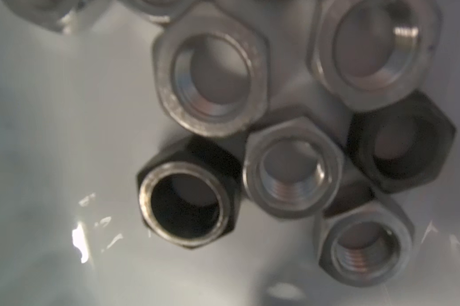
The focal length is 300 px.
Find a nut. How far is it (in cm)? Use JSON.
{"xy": [212, 56], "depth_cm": 6.9}
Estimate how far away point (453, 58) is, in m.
0.067
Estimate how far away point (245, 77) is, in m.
0.071
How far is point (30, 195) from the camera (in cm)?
8.0
